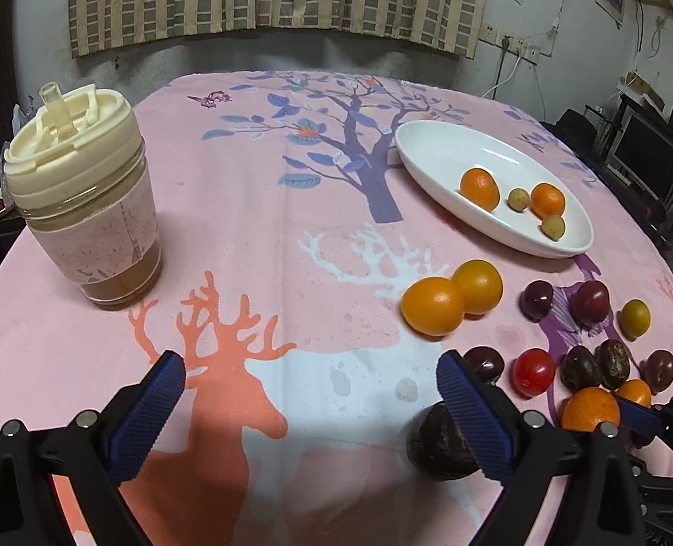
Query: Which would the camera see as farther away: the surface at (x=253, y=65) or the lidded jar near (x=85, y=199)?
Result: the surface at (x=253, y=65)
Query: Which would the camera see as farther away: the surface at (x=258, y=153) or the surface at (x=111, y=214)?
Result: the surface at (x=258, y=153)
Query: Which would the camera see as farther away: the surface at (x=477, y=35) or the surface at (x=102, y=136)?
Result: the surface at (x=477, y=35)
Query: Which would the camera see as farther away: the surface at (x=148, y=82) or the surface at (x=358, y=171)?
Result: the surface at (x=148, y=82)
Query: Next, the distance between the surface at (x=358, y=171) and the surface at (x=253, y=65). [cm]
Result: 89.0 centimeters
